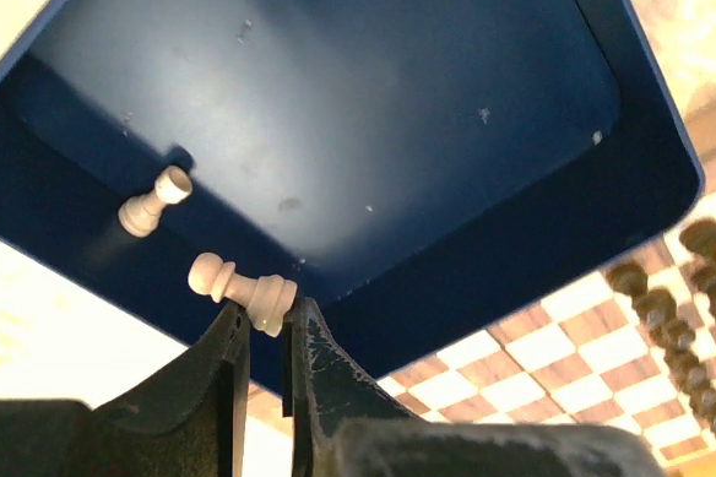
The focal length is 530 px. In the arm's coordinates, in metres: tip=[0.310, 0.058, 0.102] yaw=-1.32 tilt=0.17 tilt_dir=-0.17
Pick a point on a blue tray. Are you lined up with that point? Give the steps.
Blue tray: at (392, 80)
Where the gripper would land: (270, 148)
Gap right in the picture ≈ 0.048 m
Gap up in the picture ≈ 0.029 m
Picture right, in the arm's axes = (cos(yaw), sin(yaw)) = (cos(-1.32), sin(-1.32)) = (0.248, -0.969)
Picture up, in the arm's axes = (-sin(yaw), cos(yaw)) = (0.969, 0.248)
Move = gap right × picture right + gap up × picture up = 0.048 × (0.248, -0.969) + 0.029 × (0.969, 0.248) = (0.040, -0.039) m
New position = tip + move = (0.310, 0.058) + (0.040, -0.039) = (0.350, 0.019) m
Distance to move = √(0.040² + (-0.039)²) = 0.056 m
Lined up (within 0.02 m)? 0.056 ≥ 0.02, so no
